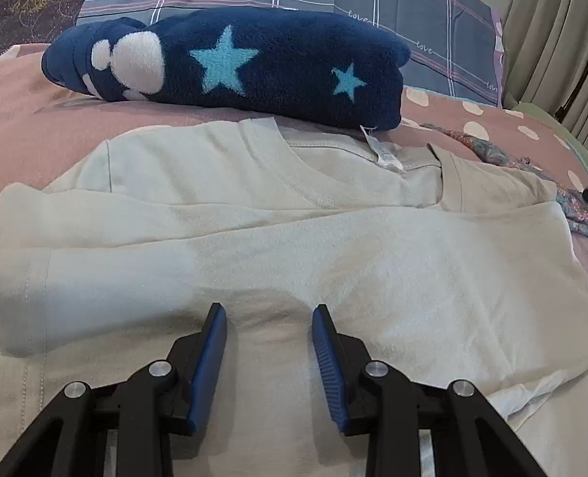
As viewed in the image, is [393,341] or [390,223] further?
[390,223]

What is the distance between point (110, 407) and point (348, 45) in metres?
0.235

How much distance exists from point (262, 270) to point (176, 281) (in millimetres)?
37

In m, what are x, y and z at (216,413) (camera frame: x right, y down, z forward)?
(-0.025, 0.059, 0.085)

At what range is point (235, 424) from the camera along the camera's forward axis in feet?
0.274

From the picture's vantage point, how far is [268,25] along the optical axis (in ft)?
0.580

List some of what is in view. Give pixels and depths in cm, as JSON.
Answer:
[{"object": "cream T-shirt", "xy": [322, 240], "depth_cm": 14.5}]

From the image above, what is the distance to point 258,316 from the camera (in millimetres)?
113

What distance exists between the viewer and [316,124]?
221mm

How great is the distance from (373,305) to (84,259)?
0.125 m

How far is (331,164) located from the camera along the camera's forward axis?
18.5 centimetres

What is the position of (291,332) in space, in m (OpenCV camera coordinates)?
(-0.001, 0.036, 0.112)

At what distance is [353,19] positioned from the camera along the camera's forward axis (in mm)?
184

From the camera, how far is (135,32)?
17.6 centimetres

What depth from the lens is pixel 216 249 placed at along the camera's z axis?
0.419 ft

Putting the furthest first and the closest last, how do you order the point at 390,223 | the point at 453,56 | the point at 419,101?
the point at 453,56 > the point at 419,101 > the point at 390,223

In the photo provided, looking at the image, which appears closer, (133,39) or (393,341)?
(393,341)
